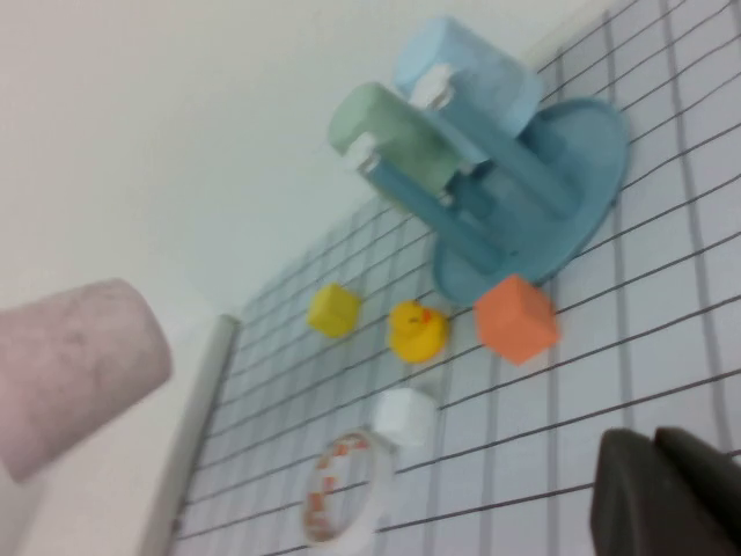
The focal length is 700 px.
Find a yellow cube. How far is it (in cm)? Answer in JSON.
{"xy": [336, 306], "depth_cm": 59.4}
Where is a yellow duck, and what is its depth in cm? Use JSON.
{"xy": [418, 335], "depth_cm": 46.6}
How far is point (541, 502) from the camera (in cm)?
34.3
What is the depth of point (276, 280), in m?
0.81
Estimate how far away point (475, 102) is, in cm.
40.9
